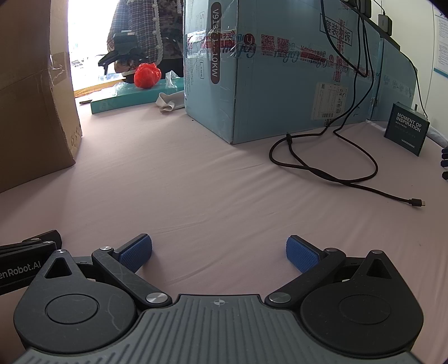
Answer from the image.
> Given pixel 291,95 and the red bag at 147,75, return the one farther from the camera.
I'd go with the red bag at 147,75.
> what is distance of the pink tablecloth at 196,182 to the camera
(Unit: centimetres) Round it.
Depth: 22 cm.
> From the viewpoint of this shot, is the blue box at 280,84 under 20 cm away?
No.
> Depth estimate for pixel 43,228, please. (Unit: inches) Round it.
About 6 in from the camera.
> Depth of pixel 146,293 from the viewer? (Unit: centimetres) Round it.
Depth: 6 cm.
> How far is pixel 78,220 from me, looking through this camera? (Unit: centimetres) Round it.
Roughly 17 cm.
